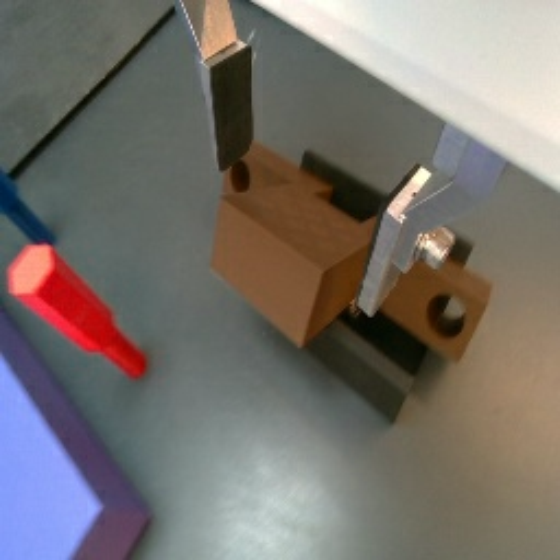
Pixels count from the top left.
From the viewpoint of this photo, the spot at x=16, y=243 is 31cm away.
For the spot at x=427, y=239 versus the spot at x=55, y=410, closer to the camera is the spot at x=427, y=239.
The z-distance from the camera to the spot at x=138, y=176 is 32cm.
Comparing the spot at x=445, y=149 and the spot at x=235, y=320, the smaller distance from the camera belongs to the spot at x=445, y=149.
The photo places the spot at x=473, y=296 at a depth of 17cm.
The distance of the spot at x=445, y=149 from the spot at x=16, y=243 is about 36cm.
